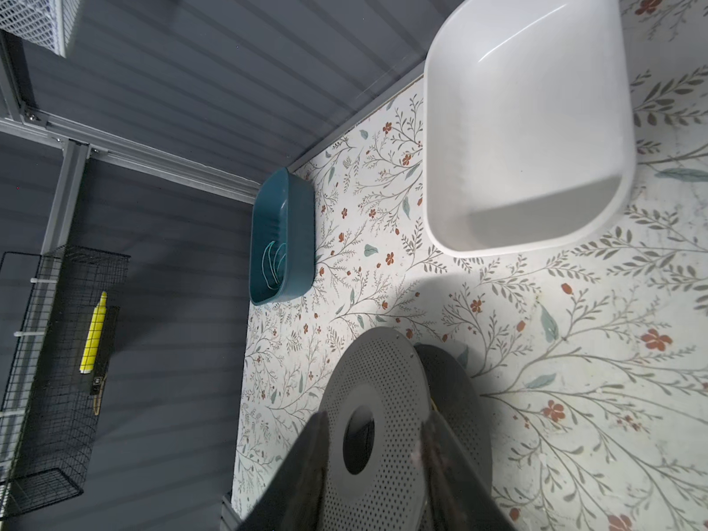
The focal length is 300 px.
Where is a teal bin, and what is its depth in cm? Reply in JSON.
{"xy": [272, 244], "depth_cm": 65.8}
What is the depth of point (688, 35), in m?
0.220
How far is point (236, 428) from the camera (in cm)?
76.5
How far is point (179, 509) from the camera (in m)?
0.665
